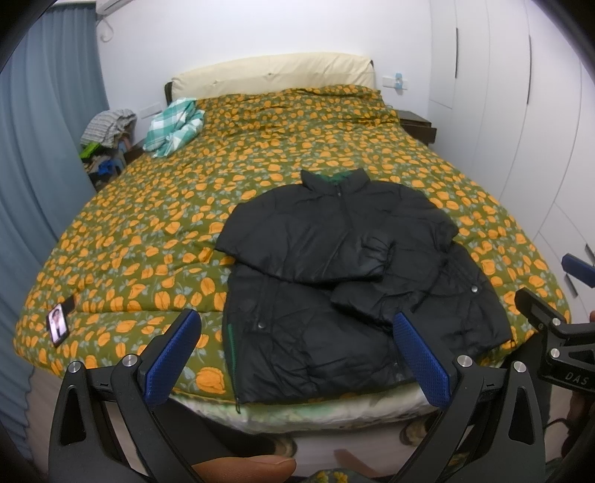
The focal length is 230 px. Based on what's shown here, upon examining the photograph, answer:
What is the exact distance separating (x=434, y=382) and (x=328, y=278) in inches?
11.95

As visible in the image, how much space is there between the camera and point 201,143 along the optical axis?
1158 millimetres

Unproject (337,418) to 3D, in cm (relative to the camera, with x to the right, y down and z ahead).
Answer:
(7.2, 29.3, 30.3)

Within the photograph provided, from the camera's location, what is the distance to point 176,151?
3.752 ft

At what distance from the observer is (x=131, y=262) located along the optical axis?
0.49 m

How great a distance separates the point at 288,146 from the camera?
3.289 feet

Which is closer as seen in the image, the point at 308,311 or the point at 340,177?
the point at 308,311

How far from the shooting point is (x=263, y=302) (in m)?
0.37

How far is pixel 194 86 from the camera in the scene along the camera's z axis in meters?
1.31

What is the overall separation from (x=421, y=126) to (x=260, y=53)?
1.35 metres

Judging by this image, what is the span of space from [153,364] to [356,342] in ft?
0.89

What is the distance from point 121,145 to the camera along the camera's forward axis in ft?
4.88

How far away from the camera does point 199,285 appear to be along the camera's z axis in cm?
43.8

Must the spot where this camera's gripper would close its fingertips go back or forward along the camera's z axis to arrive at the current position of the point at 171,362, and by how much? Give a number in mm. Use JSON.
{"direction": "back", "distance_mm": 52}

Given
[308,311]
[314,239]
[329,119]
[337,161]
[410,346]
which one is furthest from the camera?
[329,119]

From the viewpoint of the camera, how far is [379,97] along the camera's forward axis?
1.34 m

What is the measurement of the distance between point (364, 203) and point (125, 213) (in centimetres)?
83.9

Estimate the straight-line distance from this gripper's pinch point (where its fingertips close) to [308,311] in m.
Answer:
0.22

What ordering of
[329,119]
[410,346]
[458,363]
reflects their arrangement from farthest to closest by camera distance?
[329,119]
[410,346]
[458,363]

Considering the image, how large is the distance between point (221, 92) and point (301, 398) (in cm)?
181.7

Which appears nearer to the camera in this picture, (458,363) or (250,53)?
(458,363)

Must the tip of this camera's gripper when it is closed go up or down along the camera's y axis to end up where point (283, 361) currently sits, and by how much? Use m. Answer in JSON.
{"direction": "down", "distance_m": 0.126}

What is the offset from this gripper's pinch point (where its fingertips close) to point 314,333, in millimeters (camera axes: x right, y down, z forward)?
(28, 88, 175)

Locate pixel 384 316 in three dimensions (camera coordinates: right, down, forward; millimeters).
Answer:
(124, 97, 289)

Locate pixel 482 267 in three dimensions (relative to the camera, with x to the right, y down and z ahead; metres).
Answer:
(0.453, 0.052, 0.413)

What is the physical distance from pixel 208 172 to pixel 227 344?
73.4cm
